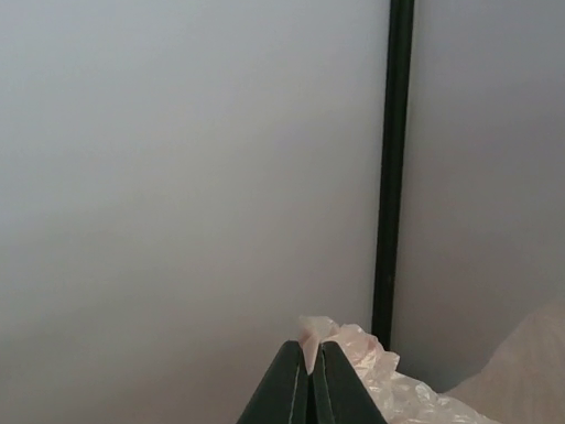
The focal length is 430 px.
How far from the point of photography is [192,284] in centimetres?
48.0

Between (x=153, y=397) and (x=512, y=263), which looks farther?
(x=512, y=263)

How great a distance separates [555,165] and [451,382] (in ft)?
1.492

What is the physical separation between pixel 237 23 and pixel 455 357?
68.6 centimetres

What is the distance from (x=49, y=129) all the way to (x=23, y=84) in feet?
0.117

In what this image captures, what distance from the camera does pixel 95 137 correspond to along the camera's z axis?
1.183 ft

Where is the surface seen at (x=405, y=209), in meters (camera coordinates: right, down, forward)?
(0.224, -0.004, 0.770)

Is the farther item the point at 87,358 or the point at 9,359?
the point at 87,358

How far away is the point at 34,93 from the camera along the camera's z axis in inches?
12.59

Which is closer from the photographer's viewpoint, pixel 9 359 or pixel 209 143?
pixel 9 359

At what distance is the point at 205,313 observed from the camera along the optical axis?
50.5cm

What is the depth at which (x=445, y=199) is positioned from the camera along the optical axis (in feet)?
2.346

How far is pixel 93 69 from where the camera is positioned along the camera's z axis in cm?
34.6

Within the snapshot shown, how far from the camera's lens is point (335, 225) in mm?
673

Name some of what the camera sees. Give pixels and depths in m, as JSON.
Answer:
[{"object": "black frame post", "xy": [398, 144], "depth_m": 0.729}]

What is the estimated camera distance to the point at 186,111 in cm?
42.1

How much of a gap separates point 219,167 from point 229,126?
4.6 cm

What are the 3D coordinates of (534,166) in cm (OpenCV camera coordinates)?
(36.9, -6.6, 60.7)
